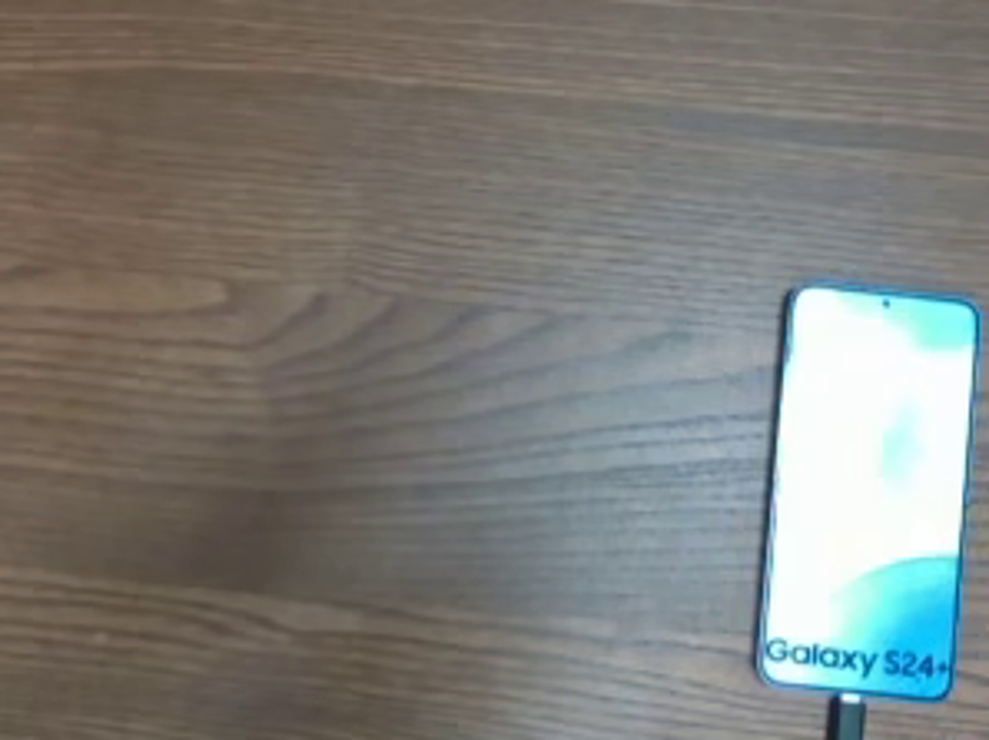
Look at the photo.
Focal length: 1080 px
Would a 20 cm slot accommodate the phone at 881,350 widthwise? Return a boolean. True
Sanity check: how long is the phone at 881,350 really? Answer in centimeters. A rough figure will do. Approximately 16 cm.
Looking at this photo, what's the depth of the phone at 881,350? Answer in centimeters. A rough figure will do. It's roughly 42 cm from the lens.
